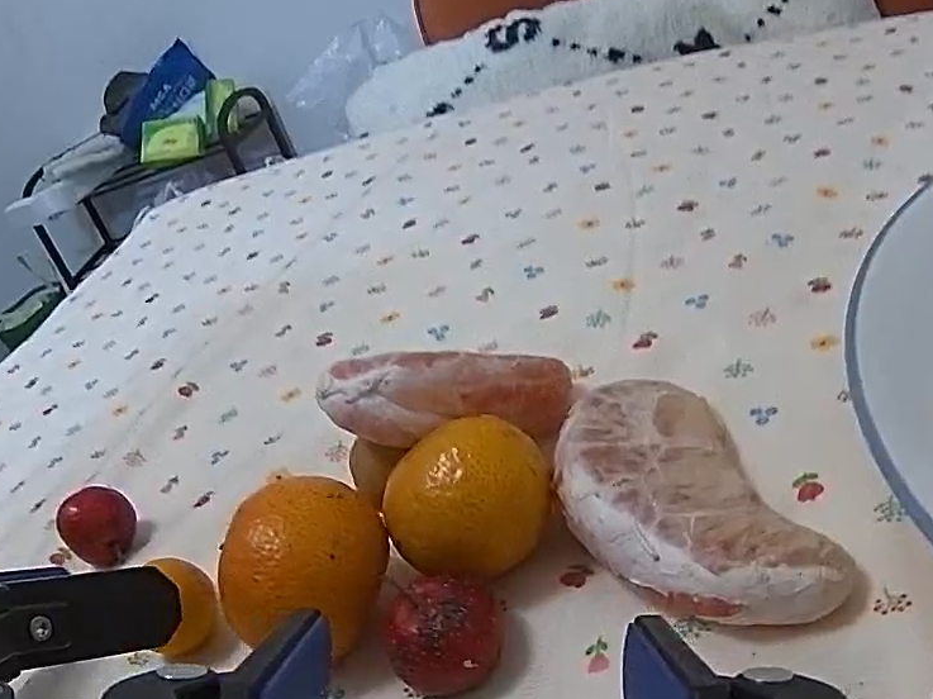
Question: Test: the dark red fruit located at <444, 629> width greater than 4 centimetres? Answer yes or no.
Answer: No

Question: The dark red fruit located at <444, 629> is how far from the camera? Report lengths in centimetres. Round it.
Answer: 19 centimetres

